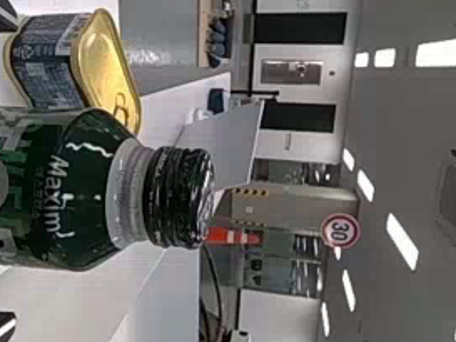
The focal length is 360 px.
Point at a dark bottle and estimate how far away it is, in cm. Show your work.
Position in the image: (34, 189)
Endpoints: (50, 267), (55, 112)
Span in the image = √((55 − 50)² + (267 − 112)²) = 155 px
Actual span ≈ 5.6 cm
Distance from the camera = focal length × actual span ÷ span in the image = 360 × 5.6 ÷ 155 = 13.0 cm
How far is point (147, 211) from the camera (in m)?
0.128
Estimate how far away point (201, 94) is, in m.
1.227
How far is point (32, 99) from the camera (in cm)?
22.7
